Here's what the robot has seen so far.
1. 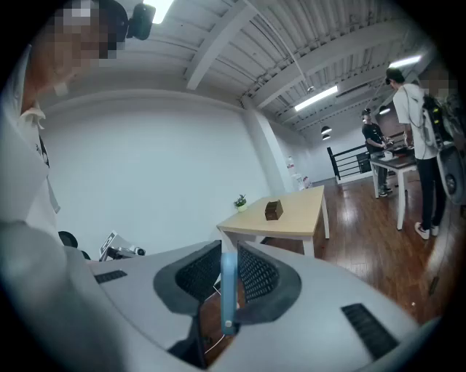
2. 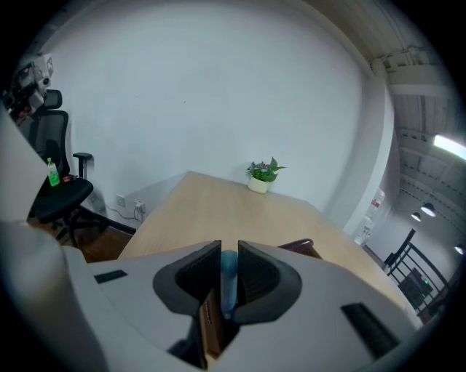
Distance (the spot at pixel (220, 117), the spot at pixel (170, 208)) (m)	0.5
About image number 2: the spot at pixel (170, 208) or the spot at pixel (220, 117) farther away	spot at pixel (220, 117)
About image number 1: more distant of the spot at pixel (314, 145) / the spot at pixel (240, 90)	spot at pixel (314, 145)
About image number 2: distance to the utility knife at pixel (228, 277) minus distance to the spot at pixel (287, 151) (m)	-0.6
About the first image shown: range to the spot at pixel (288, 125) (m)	3.9
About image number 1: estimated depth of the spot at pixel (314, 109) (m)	3.0
